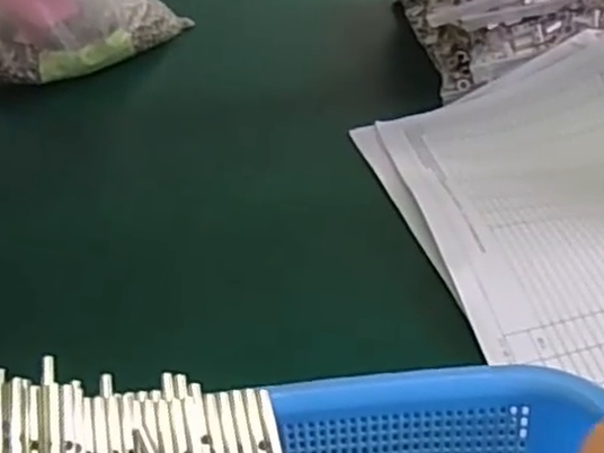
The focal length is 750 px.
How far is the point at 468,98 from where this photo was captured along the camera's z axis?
2.010 feet

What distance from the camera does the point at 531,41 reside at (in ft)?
1.961

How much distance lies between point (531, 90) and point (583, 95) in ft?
0.123

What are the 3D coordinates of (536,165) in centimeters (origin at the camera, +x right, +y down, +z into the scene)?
(17.1, -4.6, 56.5)

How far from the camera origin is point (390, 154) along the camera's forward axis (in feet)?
1.892

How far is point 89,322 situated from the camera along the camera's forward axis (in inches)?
32.82

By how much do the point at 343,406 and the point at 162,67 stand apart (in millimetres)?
505

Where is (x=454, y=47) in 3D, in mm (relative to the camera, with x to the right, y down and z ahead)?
(129, -154, 643)

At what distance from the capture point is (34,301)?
0.801 metres

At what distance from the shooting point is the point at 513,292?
46.1 cm

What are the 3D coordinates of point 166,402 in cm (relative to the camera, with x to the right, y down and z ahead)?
(-6.2, 7.9, 33.8)

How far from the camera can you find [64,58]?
663mm

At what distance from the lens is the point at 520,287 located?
0.463 metres

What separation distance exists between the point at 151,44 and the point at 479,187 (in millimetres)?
357

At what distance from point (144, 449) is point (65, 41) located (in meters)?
0.448

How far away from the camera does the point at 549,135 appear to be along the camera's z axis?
0.579m
